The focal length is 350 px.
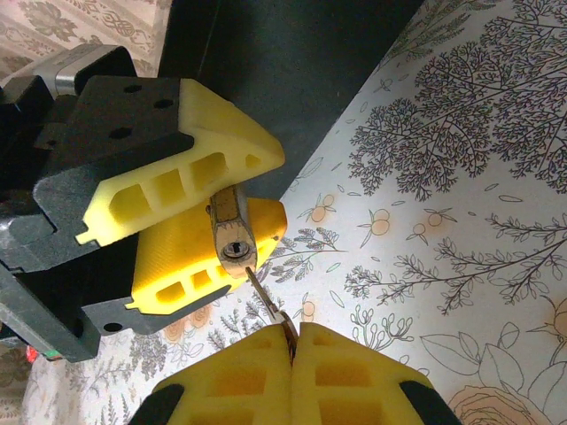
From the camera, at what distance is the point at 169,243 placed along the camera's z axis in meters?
0.12

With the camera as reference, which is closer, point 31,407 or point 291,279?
point 291,279

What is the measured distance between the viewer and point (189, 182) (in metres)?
0.10

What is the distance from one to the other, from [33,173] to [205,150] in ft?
0.15

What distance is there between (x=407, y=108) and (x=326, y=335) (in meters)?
0.16

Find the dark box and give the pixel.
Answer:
[292, 72]

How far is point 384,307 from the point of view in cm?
17.6

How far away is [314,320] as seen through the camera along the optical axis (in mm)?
205

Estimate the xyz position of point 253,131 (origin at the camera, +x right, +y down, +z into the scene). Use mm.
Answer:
(-10, -26, 113)

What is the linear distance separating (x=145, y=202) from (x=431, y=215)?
5.30 inches

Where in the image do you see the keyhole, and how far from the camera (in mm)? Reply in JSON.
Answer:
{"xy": [235, 252], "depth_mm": 111}

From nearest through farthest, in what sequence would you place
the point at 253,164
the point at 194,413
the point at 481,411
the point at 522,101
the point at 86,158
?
the point at 194,413, the point at 86,158, the point at 253,164, the point at 481,411, the point at 522,101

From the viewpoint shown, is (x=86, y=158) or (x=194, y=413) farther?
(x=86, y=158)

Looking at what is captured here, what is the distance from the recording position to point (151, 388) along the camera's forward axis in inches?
12.33

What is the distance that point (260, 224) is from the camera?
0.14 meters

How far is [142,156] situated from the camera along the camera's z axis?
3.45 inches

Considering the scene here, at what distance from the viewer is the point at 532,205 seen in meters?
0.14

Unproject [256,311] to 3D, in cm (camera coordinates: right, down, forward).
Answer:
(-2.1, 7.0, 24.3)

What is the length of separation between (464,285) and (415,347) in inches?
1.45
